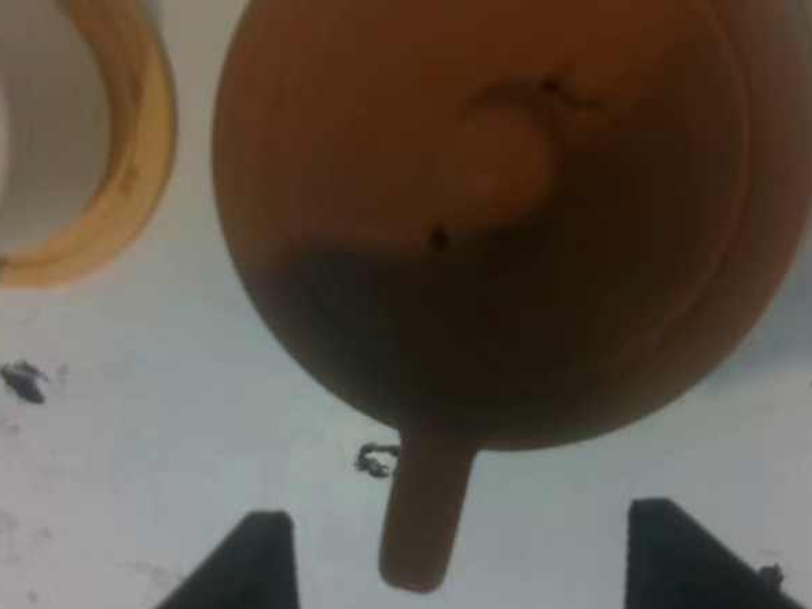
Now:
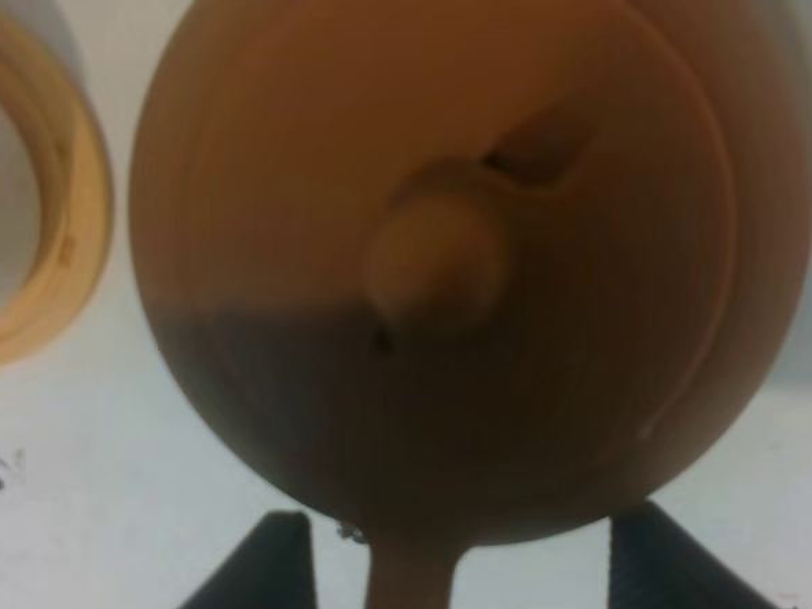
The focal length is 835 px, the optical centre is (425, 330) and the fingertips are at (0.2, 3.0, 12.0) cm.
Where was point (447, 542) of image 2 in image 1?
[467, 437]
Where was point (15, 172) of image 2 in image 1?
[93, 102]
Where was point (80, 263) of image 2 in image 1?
[140, 191]
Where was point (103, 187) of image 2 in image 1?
[169, 122]
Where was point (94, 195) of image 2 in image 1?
[159, 129]
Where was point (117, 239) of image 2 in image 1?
[179, 169]
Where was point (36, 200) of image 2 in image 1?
[107, 131]
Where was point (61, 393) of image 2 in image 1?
[108, 315]
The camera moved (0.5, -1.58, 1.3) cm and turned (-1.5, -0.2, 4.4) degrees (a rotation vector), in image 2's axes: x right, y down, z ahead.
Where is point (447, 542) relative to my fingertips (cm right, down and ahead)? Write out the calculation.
In image 1: (467, 437)
Lens distortion: small
Corrected for the turn = (467, 437) rotated by (1.5, 0.2, -4.4) degrees = (477, 411)
Disparity in y = 411 - 542 = -131 px
Pixels from centre = 411 - 330 = 81 px
Depth = (focal length * move down - pixels from centre * move ahead) / disparity = (835 * (-1.58) - 81 * 1.3) / (-131) = (-1319.3 - 105.3) / (-131) = -1424.6 / (-131) = 10.9 cm
Right of the camera = (x - centre x) * depth / focal length = (447 - 425) * 10.9 / 835 = 0.3 cm
Down from the camera = (y - centre y) * depth / focal length = (542 - 330) * 10.9 / 835 = 2.8 cm
From the fingertips = (right, down, depth) - fingertips = (0.3, 2.8, 10.9) - (0.2, 3.0, 12.0) = (0.1, -0.2, -1.1) cm
If I closed now, would that point be between the fingertips? yes
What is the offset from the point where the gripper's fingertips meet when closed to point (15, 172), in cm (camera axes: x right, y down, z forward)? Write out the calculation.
In image 1: (93, 102)
Lens distortion: small
Corrected for the turn = (93, 102) rotated by (1.5, 0.2, -4.4) degrees = (77, 105)
Disparity in y = 105 - 172 = -67 px
Pixels from centre = 105 - 330 = -225 px
Depth = (focal length * move down - pixels from centre * move ahead) / disparity = (835 * (-1.58) - (-225) * 1.3) / (-67) = (-1319.3 - (-292.5)) / (-67) = -1026.8 / (-67) = 15.3 cm
Right of the camera = (x - centre x) * depth / focal length = (15 - 425) * 15.3 / 835 = -7.5 cm
Down from the camera = (y - centre y) * depth / focal length = (172 - 330) * 15.3 / 835 = -2.9 cm
From the fingertips = (right, down, depth) - fingertips = (-7.5, -2.9, 15.3) - (0.2, 3.0, 12.0) = (-7.7, -5.9, 3.3) cm
If I closed now, would that point be between the fingertips? no
